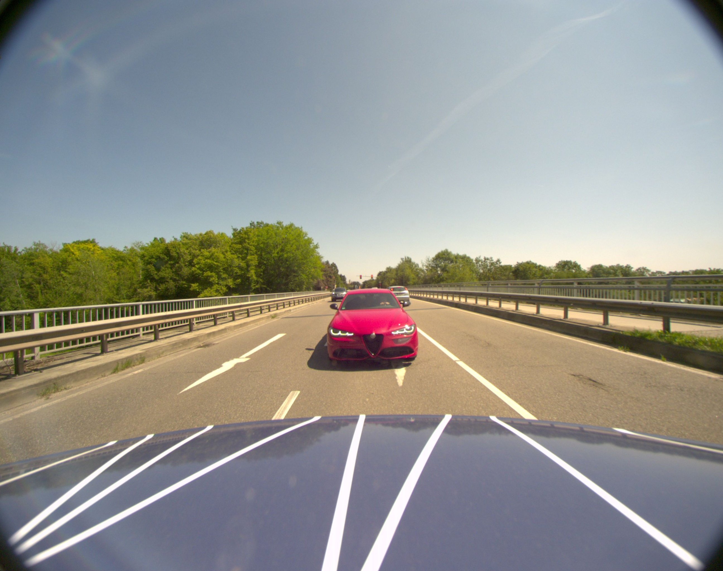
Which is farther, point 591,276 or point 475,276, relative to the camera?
point 591,276

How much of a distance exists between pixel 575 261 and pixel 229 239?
80.7m

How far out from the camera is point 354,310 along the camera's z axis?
7.21 meters

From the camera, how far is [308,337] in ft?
28.0

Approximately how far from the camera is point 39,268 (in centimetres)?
4243

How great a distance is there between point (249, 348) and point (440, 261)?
50243 millimetres

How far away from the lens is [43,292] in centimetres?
3829

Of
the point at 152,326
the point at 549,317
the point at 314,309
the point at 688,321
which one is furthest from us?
the point at 314,309

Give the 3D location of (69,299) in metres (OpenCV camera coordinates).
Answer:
(-41.79, 1.52, 36.15)

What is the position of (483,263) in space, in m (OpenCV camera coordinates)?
(26.50, -5.49, 55.74)

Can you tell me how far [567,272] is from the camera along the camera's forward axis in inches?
2282

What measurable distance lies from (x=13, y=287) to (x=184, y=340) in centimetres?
5360

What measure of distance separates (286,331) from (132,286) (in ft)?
132

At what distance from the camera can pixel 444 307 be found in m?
16.9

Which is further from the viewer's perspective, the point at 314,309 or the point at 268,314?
the point at 314,309

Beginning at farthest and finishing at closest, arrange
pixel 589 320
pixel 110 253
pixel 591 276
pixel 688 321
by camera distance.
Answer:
pixel 591 276, pixel 110 253, pixel 589 320, pixel 688 321

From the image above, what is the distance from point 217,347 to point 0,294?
184 feet

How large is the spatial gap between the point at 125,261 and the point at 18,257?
14053mm

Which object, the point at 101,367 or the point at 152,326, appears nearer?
the point at 101,367

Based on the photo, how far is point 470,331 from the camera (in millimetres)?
8442

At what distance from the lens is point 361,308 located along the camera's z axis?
7296mm

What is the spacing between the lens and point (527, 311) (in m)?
11.4

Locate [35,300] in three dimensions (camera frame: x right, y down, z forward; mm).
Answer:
(-48688, 1772, 37747)
